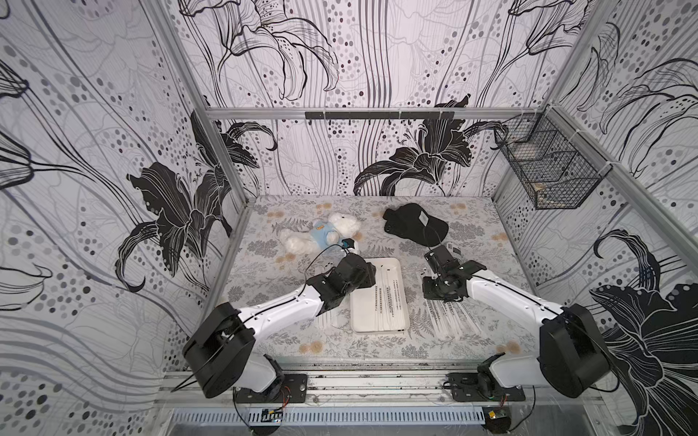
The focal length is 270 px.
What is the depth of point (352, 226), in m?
1.02
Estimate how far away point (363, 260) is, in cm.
67.1
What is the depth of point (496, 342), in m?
0.83
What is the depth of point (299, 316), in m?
0.55
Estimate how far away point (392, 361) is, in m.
0.82
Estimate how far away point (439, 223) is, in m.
1.13
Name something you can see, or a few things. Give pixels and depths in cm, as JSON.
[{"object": "white slotted cable duct", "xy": [438, 416], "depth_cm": 71.2}, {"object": "black baseball cap", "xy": [411, 221], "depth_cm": 107.4}]
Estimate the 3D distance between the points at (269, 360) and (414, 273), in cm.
56.3
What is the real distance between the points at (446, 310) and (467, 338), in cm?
9.9
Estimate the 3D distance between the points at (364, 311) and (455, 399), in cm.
35.3
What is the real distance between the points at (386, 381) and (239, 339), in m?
0.52
